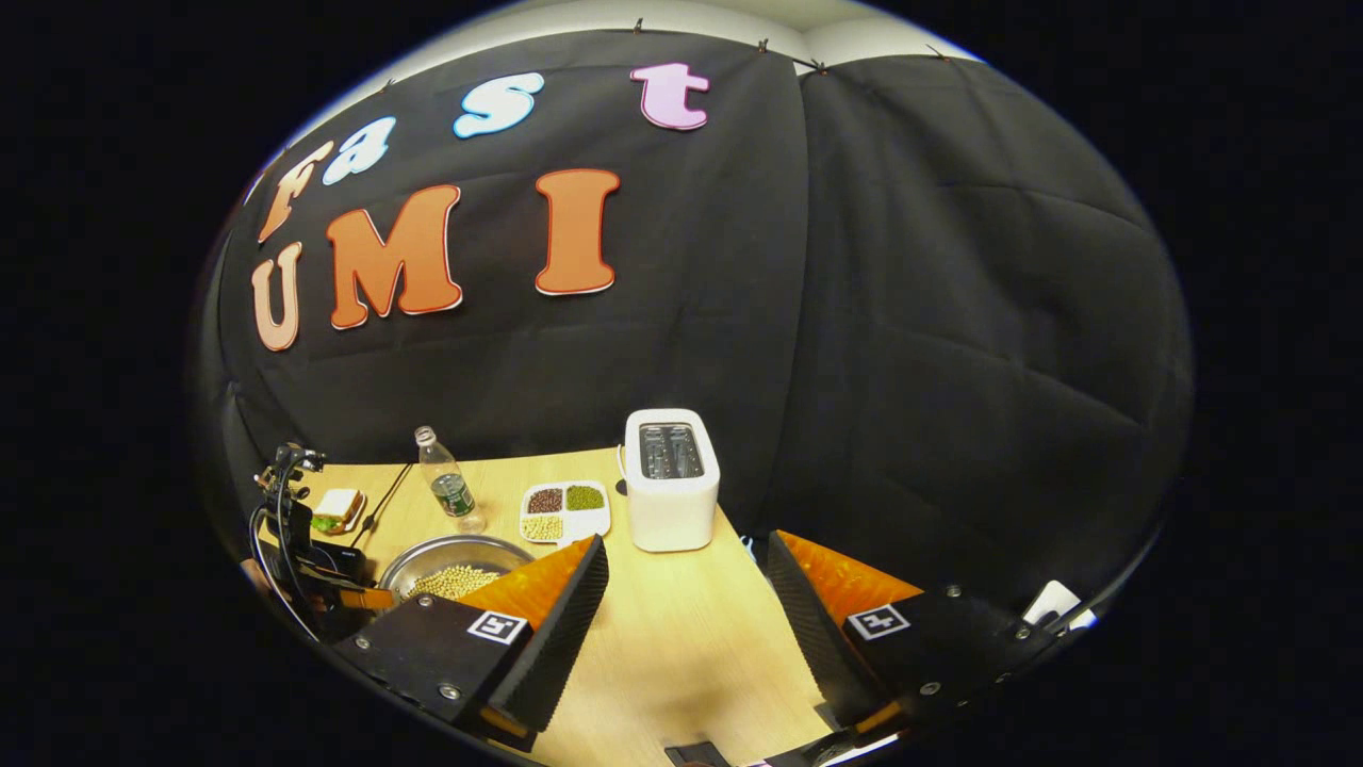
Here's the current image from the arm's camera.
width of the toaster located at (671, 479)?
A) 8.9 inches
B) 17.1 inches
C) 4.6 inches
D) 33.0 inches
C
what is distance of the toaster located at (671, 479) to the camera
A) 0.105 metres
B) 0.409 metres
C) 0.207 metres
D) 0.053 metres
B
